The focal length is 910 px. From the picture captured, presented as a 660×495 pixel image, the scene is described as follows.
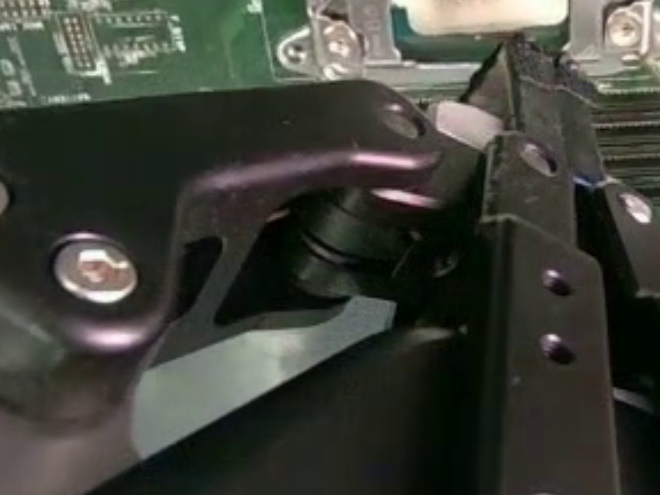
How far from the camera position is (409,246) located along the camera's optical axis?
112 mm

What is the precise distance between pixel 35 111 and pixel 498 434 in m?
0.049

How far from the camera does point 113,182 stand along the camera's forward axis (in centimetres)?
8.1

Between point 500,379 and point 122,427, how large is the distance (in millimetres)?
30

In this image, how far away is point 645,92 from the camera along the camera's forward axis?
0.224 meters

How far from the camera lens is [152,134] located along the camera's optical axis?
89 millimetres

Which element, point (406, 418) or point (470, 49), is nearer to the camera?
point (406, 418)

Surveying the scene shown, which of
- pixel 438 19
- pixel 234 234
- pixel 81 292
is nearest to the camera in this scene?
pixel 81 292

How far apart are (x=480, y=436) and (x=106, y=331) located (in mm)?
29

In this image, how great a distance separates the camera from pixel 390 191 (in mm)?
107

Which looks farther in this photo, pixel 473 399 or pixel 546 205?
pixel 546 205

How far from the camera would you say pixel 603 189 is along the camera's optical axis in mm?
122

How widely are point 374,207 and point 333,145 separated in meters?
0.010

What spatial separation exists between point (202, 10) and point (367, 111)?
0.130 meters

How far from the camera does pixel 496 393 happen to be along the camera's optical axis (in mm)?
74

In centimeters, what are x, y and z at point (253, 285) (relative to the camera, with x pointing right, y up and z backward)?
(-0.8, -0.4, -10.8)

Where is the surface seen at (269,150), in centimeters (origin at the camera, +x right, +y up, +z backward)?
(-0.6, 1.0, -9.5)

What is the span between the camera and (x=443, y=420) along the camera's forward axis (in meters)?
0.079

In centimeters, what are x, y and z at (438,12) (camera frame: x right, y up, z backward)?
(2.6, 5.5, -21.0)

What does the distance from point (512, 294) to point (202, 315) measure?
33 mm

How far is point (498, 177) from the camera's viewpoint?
0.110m

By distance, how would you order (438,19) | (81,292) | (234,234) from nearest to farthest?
(81,292)
(234,234)
(438,19)
